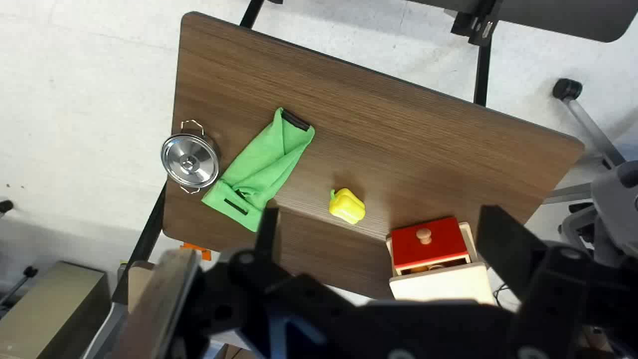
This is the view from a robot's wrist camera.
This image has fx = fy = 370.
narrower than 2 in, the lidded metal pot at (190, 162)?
no
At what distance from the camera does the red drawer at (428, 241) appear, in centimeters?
62.1 cm
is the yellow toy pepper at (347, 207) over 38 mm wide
yes
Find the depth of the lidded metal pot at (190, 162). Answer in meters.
0.607 m
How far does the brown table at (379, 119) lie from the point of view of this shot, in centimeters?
56.6 cm
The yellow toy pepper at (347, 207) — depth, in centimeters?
62.4 cm
